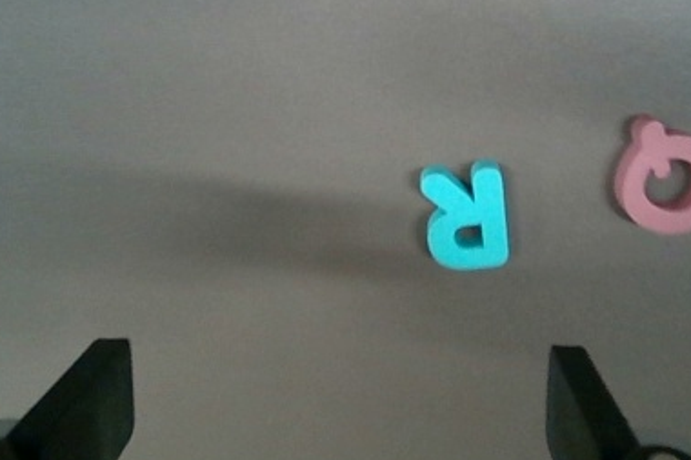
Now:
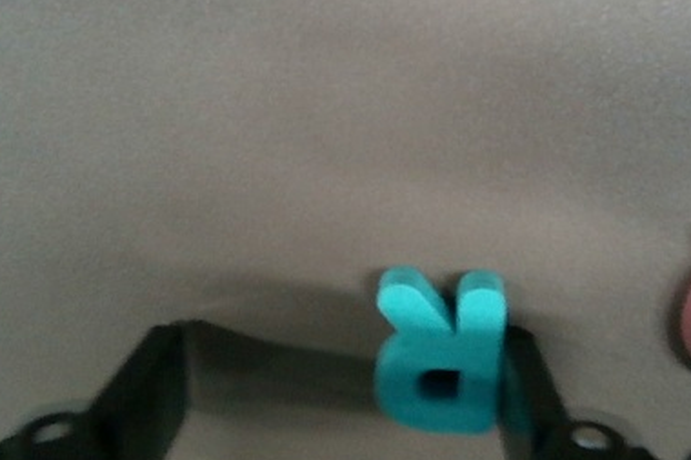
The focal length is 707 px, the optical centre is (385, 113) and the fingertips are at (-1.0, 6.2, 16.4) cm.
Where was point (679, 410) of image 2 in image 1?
[616, 244]
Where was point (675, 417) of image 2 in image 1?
[614, 249]
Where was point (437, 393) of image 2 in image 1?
[469, 242]
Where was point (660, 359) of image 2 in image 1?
[602, 210]
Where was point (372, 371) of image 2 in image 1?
[425, 234]
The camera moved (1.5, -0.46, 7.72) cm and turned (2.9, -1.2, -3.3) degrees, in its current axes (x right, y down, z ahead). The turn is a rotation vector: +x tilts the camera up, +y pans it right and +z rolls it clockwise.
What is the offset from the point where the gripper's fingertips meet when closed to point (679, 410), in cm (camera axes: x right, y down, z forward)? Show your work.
Match in image 1: (616, 244)
Lens distortion: small
With the camera's turn undone = (616, 244) rotated by (-2.9, 1.2, 3.3) degrees = (626, 296)
Parallax in y = 296 - 410 = -114 px
Pixels from centre = 296 - 113 = 183 px
Depth = (focal length · move down - pixels from centre · move ahead) / parallax = (707 · (-0.46) - 183 · 7.72) / (-114) = (-325.22 - 1412.76) / (-114) = -1737.98 / (-114) = 15.2 cm
Right of the camera = (x - centre x) · depth / focal length = (679 - 385) · 15.2 / 707 = 6.3 cm
Down from the camera = (y - centre y) · depth / focal length = (410 - 113) · 15.2 / 707 = 6.4 cm
Offset = (right, down, depth) - fingertips = (6.3, 6.4, 15.2) - (-1.0, 6.2, 16.4) = (7.3, 0.2, -1.2) cm
Between the fingers? no
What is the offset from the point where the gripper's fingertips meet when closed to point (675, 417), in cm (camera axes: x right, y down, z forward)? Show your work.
Match in image 1: (614, 249)
Lens distortion: small
With the camera's turn undone = (614, 249) rotated by (-2.9, 1.2, 3.3) degrees = (624, 301)
Parallax in y = 301 - 417 = -116 px
Pixels from centre = 301 - 113 = 188 px
Depth = (focal length · move down - pixels from centre · move ahead) / parallax = (707 · (-0.46) - 188 · 7.72) / (-116) = (-325.22 - 1451.36) / (-116) = -1776.58 / (-116) = 15.3 cm
Right of the camera = (x - centre x) · depth / focal length = (675 - 385) · 15.3 / 707 = 6.3 cm
Down from the camera = (y - centre y) · depth / focal length = (417 - 113) · 15.3 / 707 = 6.6 cm
Offset = (right, down, depth) - fingertips = (6.3, 6.6, 15.3) - (-1.0, 6.2, 16.4) = (7.3, 0.4, -1.1) cm
Between the fingers? no
